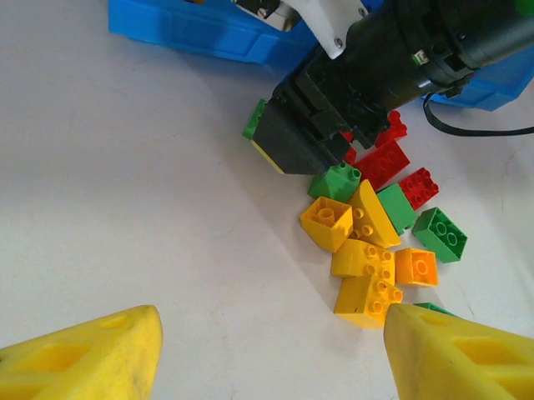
To stop the yellow-orange lego seen at [327, 221] from being pushed sideways into the green brick seen at [435, 229], which side of the yellow-orange lego seen at [327, 221] should a stopper go on, left or right, as the camera sees it?
=> Right.
A box must be placed so both the yellow-orange lego seen at [327, 221] and the green brick seen at [435, 229] are to its left in the image. Which one should it sit just beside, the green brick seen at [435, 229] or the yellow-orange lego seen at [327, 221]?
=> The green brick.
